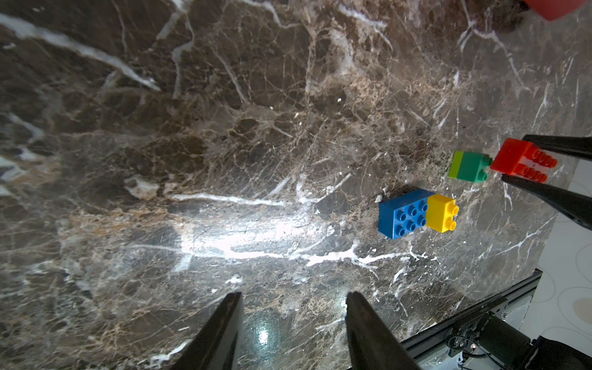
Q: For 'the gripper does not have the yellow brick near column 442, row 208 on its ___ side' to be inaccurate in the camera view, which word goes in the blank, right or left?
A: right
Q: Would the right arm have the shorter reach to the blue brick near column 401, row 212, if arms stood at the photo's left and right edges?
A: yes
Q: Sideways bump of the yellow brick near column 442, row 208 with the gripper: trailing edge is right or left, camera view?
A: left
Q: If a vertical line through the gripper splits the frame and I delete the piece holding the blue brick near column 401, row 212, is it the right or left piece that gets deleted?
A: right
